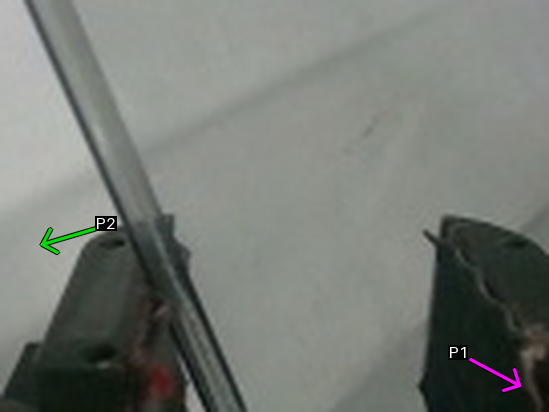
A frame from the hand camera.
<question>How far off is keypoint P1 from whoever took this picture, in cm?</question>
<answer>About 7.6cm.</answer>
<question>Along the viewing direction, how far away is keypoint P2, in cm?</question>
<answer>About 14.9cm.</answer>
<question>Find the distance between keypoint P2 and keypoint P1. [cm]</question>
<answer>About 9.6cm.</answer>
